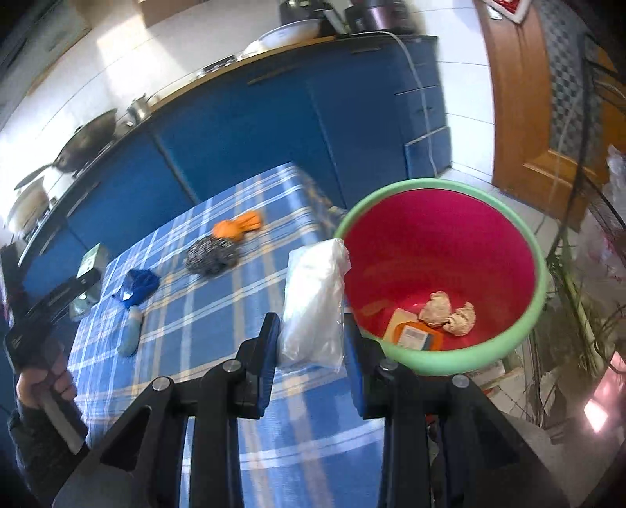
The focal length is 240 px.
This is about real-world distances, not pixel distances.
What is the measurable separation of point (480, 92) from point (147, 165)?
4.459ft

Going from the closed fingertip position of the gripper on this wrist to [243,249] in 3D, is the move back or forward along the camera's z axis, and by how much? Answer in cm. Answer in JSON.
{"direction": "forward", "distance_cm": 14.9}

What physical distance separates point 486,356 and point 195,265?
0.935 feet

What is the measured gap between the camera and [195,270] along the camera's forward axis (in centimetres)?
24.7

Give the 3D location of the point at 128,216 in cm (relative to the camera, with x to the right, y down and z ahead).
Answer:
(-53.2, -12.1, 54.7)

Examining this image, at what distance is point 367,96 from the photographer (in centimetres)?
72.7

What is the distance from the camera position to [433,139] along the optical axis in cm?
99.9

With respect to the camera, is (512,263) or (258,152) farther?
(258,152)

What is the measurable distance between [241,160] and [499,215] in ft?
2.151

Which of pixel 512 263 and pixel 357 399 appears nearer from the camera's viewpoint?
pixel 357 399

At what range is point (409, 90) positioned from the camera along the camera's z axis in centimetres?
78.7

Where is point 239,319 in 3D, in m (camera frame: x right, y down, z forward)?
(-0.064, 0.056, 0.206)

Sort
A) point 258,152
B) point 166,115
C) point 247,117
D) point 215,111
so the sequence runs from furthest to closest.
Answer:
point 258,152 > point 247,117 > point 215,111 > point 166,115

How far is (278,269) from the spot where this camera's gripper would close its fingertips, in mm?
112

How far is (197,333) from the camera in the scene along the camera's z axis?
0.211 metres

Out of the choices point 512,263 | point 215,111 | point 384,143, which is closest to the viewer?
point 512,263

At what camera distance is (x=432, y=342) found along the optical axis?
13.09 inches

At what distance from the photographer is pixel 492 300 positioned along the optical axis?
28.3cm

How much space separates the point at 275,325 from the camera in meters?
0.105

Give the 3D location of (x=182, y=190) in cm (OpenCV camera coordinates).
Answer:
(-36.9, -19.5, 60.6)

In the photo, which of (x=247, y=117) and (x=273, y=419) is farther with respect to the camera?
(x=247, y=117)

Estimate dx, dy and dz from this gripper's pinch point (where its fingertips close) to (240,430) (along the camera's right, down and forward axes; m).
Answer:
(-0.051, 0.086, 0.004)

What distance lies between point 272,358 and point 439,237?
1.058 ft

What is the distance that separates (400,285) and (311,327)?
13.72 inches

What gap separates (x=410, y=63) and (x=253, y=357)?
3.812 ft

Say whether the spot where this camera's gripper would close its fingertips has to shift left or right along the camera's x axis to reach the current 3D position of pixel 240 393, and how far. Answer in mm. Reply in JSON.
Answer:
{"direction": "left", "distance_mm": 24}

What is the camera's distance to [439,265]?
365 mm
